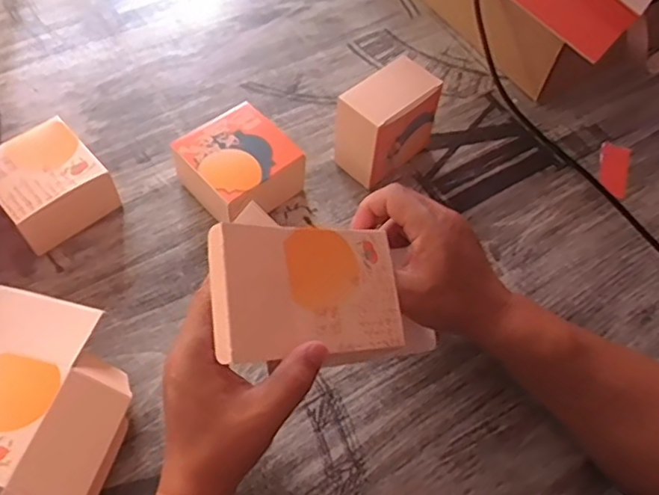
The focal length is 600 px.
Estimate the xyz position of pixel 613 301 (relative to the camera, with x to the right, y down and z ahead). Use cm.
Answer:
(25.3, 4.8, 53.3)

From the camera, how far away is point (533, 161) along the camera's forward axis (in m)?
0.61

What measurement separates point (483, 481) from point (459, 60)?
1.518 ft

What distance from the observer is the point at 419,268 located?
428mm

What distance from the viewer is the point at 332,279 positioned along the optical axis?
0.40 m

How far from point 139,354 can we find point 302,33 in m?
0.42

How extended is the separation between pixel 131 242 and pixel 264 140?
15.0 centimetres

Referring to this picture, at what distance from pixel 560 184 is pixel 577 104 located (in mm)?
122

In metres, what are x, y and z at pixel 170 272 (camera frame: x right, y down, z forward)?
(-0.139, 0.022, 0.524)

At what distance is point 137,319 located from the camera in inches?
19.72

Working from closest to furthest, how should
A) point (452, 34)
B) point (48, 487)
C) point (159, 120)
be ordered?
1. point (48, 487)
2. point (159, 120)
3. point (452, 34)

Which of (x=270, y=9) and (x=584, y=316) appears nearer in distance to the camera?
(x=584, y=316)

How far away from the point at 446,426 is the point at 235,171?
27.3cm

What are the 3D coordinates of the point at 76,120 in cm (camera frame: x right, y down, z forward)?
(-25.9, -12.9, 61.1)

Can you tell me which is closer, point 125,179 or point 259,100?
point 125,179

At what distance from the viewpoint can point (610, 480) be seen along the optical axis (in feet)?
1.47

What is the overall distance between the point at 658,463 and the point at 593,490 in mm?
59

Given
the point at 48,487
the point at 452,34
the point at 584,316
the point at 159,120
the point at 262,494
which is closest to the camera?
the point at 48,487

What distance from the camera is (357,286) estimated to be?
1.351 ft

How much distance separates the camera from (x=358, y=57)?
2.226 feet

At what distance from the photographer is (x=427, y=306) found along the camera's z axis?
1.390 ft

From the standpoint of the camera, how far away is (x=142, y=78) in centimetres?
64.7

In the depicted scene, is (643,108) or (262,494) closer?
(262,494)
